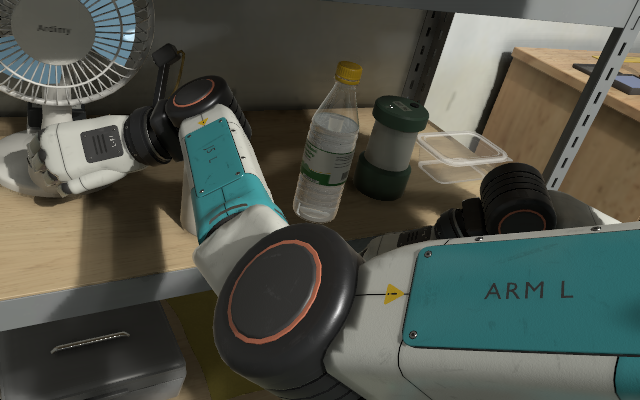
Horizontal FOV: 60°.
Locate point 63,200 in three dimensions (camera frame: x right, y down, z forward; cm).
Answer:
(-31.6, 0.1, 68.9)

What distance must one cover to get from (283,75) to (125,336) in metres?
0.53

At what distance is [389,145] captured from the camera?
813mm

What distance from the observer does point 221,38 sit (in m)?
0.93

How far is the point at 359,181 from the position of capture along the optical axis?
2.810 feet

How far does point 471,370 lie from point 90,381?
69.9 cm

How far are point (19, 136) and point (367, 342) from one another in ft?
2.15

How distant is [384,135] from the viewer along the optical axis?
0.81 m

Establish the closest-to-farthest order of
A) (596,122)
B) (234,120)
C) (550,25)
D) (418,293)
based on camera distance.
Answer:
(418,293) → (234,120) → (596,122) → (550,25)

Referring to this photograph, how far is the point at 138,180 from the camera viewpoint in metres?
0.76

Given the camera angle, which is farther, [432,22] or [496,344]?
[432,22]

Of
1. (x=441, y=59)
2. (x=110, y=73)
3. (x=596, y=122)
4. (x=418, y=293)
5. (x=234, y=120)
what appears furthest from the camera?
(x=441, y=59)

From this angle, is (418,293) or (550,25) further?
(550,25)

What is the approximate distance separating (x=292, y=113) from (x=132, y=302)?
0.54m

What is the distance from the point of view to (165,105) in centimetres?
58.3

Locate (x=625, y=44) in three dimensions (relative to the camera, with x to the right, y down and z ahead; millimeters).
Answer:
(439, -224, 803)

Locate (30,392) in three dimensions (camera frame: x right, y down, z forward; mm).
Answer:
(-392, 261, 757)

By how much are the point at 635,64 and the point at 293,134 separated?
0.93m

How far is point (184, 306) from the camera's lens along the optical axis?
41.76 inches

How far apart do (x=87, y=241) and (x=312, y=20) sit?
57.4 centimetres

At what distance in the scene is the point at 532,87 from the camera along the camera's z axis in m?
1.23

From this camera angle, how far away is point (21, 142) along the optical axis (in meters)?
0.72

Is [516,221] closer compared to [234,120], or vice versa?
[234,120]
